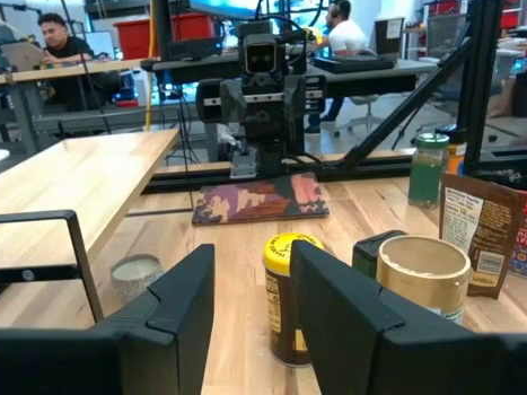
### Which way should the packet seen at [482, 207] be pushed to move it toward the middle of the photo, right or left?
left

### To get the packet seen at [482, 207] more centred, should the arm rotate the camera a bit right?
yes

